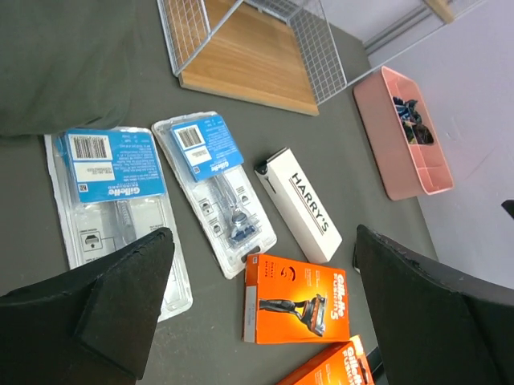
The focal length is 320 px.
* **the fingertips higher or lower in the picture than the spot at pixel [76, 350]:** Higher.
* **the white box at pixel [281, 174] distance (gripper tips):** 28.7cm.
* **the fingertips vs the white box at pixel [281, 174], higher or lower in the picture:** Lower.
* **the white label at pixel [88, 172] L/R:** Left.
